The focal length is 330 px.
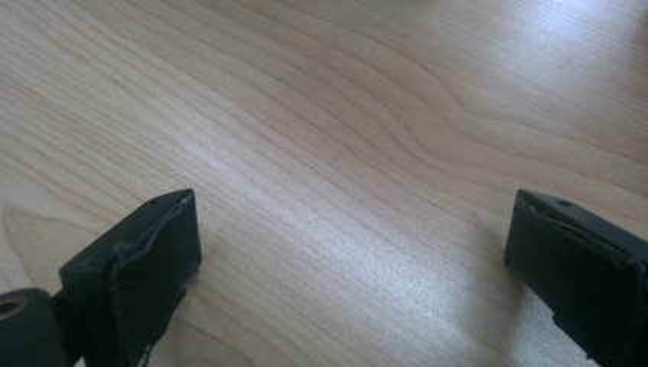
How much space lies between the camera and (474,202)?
107 mm

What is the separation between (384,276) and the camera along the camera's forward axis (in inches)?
3.78

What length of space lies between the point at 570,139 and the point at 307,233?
9.9 centimetres

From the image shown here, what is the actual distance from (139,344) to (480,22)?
6.63 inches

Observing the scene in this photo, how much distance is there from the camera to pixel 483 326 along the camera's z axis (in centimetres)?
9.0

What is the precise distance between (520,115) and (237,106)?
0.105 m

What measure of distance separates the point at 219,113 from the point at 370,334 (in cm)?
9.0

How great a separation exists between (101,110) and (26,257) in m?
0.055

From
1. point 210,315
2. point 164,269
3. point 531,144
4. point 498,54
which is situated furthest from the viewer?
point 498,54

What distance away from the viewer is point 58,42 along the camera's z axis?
0.455 ft

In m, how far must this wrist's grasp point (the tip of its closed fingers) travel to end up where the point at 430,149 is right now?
0.034

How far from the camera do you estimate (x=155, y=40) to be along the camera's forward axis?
140 mm

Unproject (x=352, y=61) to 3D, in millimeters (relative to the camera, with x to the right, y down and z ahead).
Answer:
(12, -49, 134)

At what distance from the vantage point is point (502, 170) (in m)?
0.112

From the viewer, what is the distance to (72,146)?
0.379ft

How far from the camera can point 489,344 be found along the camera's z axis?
3.47 inches

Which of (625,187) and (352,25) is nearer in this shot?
(625,187)

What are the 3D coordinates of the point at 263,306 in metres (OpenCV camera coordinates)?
(-0.017, 0.034, 0.092)

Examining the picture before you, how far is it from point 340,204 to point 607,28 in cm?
14.6

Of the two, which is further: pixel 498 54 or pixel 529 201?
pixel 498 54

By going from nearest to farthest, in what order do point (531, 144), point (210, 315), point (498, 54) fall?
point (210, 315)
point (531, 144)
point (498, 54)

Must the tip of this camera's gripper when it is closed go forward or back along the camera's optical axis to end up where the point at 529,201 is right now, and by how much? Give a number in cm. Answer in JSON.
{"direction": "back", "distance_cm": 3.5}

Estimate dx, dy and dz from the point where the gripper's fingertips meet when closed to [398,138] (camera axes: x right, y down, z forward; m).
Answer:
(0.018, -0.022, 0.005)

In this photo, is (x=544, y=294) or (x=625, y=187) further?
(x=625, y=187)

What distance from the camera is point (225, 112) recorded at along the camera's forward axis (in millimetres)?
122

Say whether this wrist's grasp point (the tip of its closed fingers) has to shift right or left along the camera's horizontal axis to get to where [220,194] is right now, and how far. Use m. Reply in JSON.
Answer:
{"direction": "left", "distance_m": 0.042}

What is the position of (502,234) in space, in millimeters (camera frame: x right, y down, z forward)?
(55, 16, 102)
